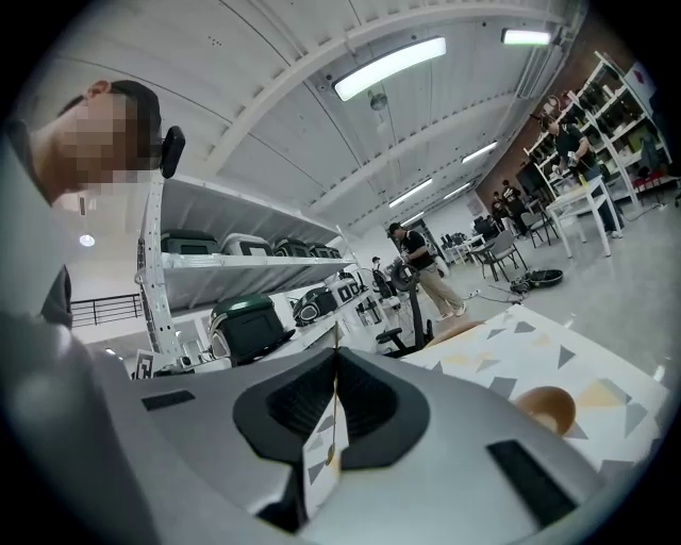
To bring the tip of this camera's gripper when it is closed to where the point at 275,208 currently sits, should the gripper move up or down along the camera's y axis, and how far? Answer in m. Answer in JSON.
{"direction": "up", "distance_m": 0.465}

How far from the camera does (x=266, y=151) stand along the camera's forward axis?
1.515 m

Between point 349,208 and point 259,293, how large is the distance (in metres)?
3.134

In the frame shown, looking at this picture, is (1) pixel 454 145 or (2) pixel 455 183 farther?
(2) pixel 455 183

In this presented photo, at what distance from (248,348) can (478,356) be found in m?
0.781

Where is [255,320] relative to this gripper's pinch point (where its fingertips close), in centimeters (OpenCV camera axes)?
(-34.8, 16.9, 50.1)

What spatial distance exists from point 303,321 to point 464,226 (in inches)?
212.95

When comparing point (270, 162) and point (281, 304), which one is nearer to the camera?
point (270, 162)

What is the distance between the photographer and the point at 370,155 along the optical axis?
2.369 metres

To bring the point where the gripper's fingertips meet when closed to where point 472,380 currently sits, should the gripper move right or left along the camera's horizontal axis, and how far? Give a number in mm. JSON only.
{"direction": "right", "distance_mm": 347}

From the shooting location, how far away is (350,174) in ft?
8.622

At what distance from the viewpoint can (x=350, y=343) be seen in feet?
5.194

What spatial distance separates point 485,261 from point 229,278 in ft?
12.045

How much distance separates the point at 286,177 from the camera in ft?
6.722

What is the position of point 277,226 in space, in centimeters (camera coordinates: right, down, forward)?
(-53.0, -34.6, 125.9)

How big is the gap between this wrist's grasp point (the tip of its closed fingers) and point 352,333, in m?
2.017

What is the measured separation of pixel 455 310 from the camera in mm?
2192

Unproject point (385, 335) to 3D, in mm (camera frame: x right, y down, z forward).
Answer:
(390, 595, 1317)

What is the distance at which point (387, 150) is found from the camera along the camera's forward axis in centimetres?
228.0

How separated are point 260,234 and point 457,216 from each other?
550.6 centimetres

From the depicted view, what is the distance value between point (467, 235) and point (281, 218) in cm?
534.3

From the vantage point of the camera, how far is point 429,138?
6.903ft

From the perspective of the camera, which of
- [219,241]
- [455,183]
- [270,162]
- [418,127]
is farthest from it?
[455,183]

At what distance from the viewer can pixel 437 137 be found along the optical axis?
231.8 cm

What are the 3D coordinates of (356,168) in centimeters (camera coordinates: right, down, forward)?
(27.8, -174.1, 255.5)

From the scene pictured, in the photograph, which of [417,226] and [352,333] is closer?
[352,333]

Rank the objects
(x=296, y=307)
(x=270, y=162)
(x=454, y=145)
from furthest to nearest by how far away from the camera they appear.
(x=454, y=145)
(x=270, y=162)
(x=296, y=307)
